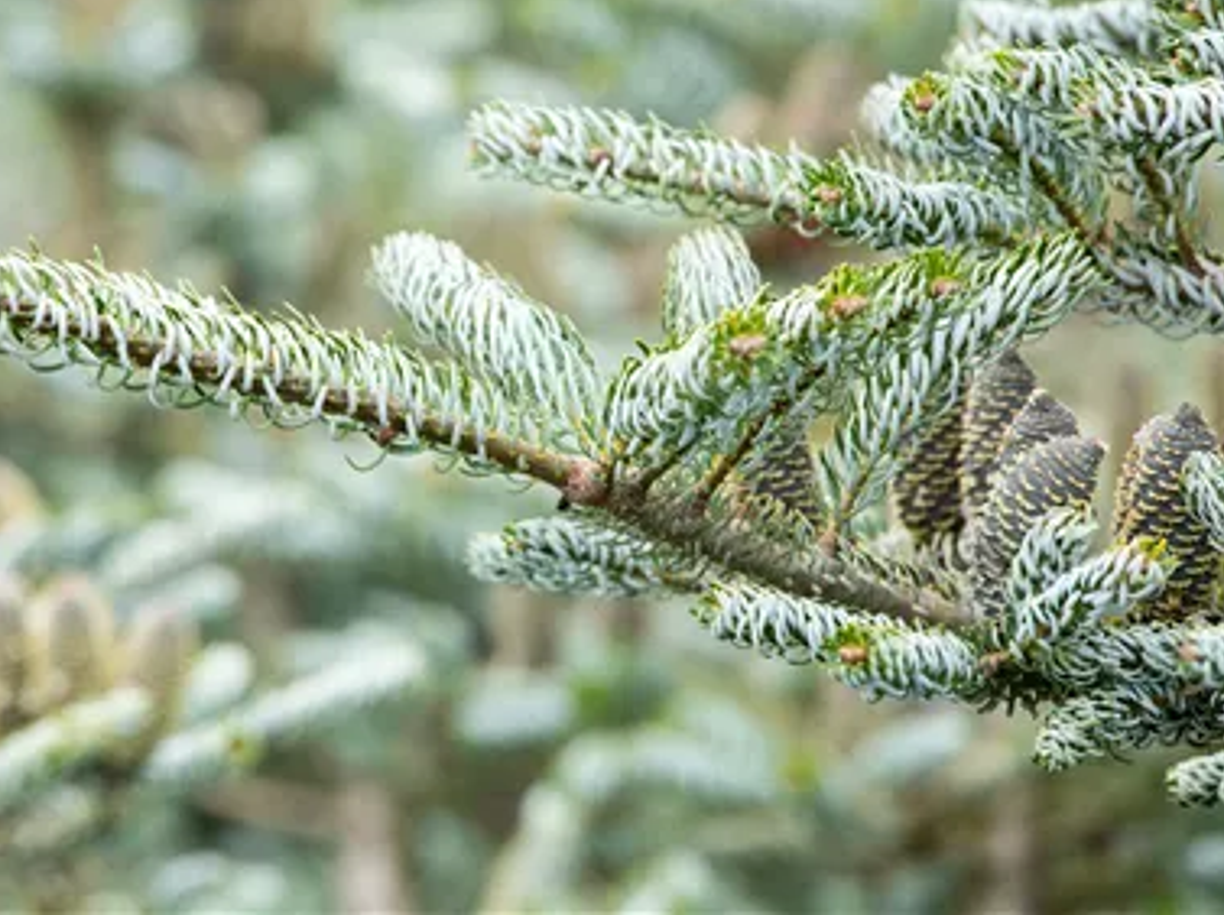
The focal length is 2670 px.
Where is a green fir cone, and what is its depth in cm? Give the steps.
Pixel: (1170, 511)
Edge pixels: (1157, 416), (1183, 618)
Span in the image = sqrt((1183 - 1157)^2 + (618 - 416)^2) = 204 px
Actual span ≈ 5.0 cm
Depth = focal length * actual span / span in the image = 2670 * 5.0 / 204 = 65.4 cm
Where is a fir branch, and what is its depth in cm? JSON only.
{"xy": [176, 342], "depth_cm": 61.9}
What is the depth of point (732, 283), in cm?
69.8
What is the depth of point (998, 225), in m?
0.681
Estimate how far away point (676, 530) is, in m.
0.659
